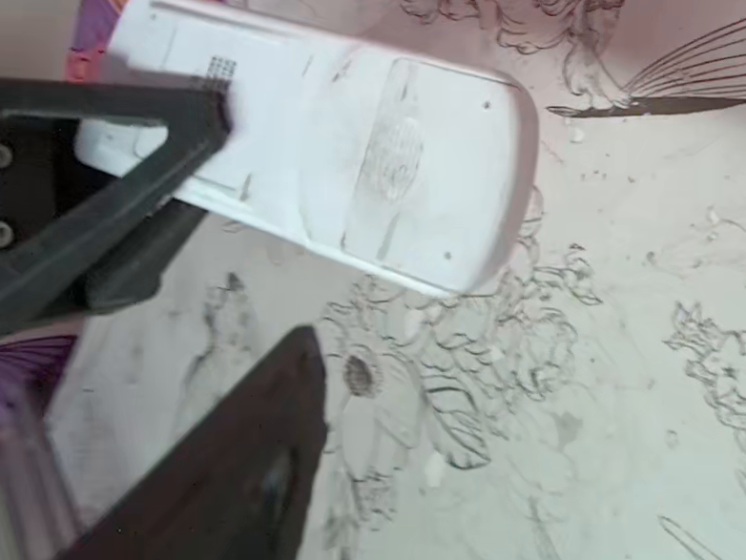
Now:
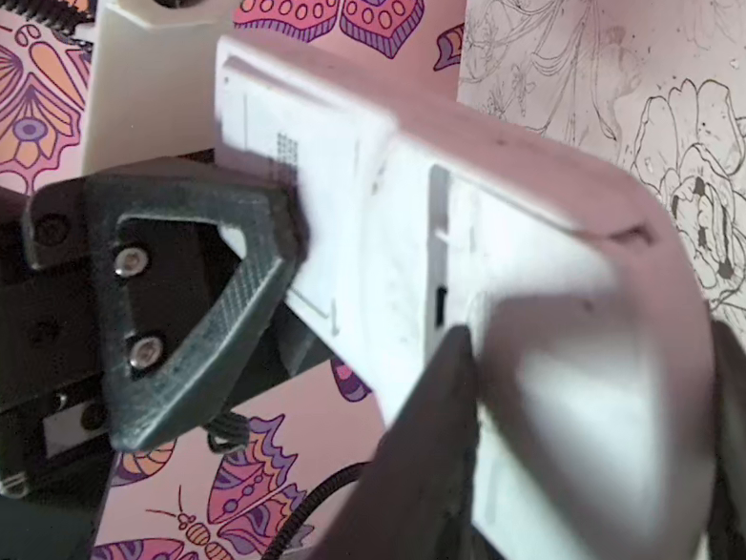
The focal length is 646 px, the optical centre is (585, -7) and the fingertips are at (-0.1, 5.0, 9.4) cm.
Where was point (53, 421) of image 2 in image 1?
out of view
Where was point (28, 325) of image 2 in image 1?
out of view
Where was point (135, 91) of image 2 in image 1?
out of view
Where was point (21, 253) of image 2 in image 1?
out of view
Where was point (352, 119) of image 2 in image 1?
[309, 42]
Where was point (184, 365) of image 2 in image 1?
[56, 238]
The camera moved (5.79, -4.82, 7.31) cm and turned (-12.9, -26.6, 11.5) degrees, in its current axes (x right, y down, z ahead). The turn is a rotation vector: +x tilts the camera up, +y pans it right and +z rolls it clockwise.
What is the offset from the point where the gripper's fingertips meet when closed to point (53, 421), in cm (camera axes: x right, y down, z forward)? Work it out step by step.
Same point in image 1: out of view, so can't triangulate
Estimated depth ≈ 16.3 cm
Right of the camera ≈ -13.4 cm
Down from the camera ≈ 10.1 cm
From the fingertips = (right, down, depth) - fingertips = (-13.4, 10.1, 16.3) - (-0.1, 5.0, 9.4) = (-13.3, 5.1, 6.9) cm
Between the fingers? no
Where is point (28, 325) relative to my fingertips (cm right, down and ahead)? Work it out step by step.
Same point in image 1: out of view, so can't triangulate
Estimated depth ≈ 16.4 cm
Right of the camera ≈ -14.2 cm
Down from the camera ≈ 7.9 cm
From the fingertips = (right, down, depth) - fingertips = (-14.2, 7.9, 16.4) - (-0.1, 5.0, 9.4) = (-14.1, 2.9, 7.0) cm
Between the fingers? no
